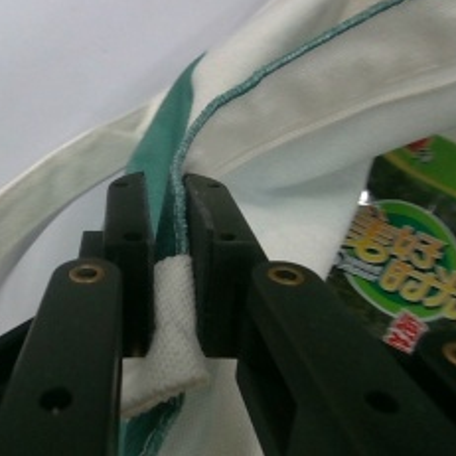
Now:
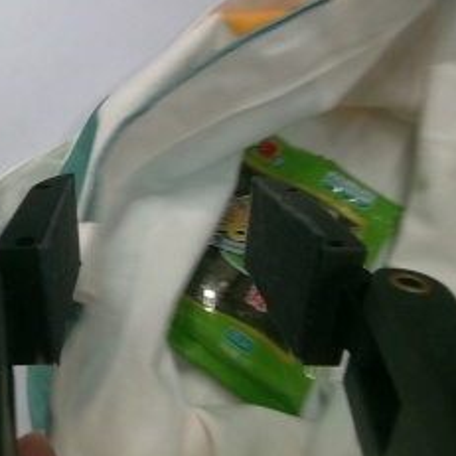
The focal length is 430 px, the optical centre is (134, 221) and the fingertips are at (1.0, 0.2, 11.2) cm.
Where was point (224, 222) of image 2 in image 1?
[351, 234]
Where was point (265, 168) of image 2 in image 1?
[407, 165]
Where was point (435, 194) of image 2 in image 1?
out of view
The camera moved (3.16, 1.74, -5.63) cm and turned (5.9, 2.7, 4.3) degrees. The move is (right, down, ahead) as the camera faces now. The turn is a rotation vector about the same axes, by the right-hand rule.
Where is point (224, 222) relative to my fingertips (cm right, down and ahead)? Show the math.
Match in image 1: (351, 234)
Lens distortion: small
Corrected for the turn = (351, 234) rotated by (-5.9, -2.7, -4.3) degrees = (329, 262)
Disparity in x = 329 - 224 = 105 px
Pixels from centre = 329 - 134 = 195 px
Depth = (focal length × move right - pixels from centre × move ahead) / disparity = (430 × 3.16 - 195 × (-5.63)) / 105 = (1358.8 - (-1097.85)) / 105 = 2456.65 / 105 = 23.4 cm
Right of the camera = (x - centre x) × depth / focal length = (224 - 134) × 23.4 / 430 = 4.9 cm
Down from the camera = (y - centre y) × depth / focal length = (222 - 221) × 23.4 / 430 = 0.1 cm
From the fingertips = (right, down, depth) - fingertips = (4.9, 0.1, 23.4) - (1.0, 0.2, 11.2) = (3.9, -0.1, 12.2) cm
Would closing now pinch that exact spot? no
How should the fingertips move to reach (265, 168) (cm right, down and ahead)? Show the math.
Match in image 1: (407, 165)
Lens distortion: small
Corrected for the turn = (407, 165) rotated by (-5.9, -2.7, -4.3) degrees = (374, 192)
Disparity in x = 374 - 265 = 109 px
Pixels from centre = 374 - 134 = 240 px
Depth = (focal length × move right - pixels from centre × move ahead) / disparity = (430 × 3.16 - 240 × (-5.63)) / 109 = (1358.8 - (-1351.2)) / 109 = 2710 / 109 = 24.9 cm
Right of the camera = (x - centre x) × depth / focal length = (265 - 134) × 24.9 / 430 = 7.6 cm
Down from the camera = (y - centre y) × depth / focal length = (168 - 221) × 24.9 / 430 = -3.1 cm
From the fingertips = (right, down, depth) - fingertips = (7.6, -3.1, 24.9) - (1.0, 0.2, 11.2) = (6.6, -3.3, 13.7) cm
Would closing now pinch that exact spot? no
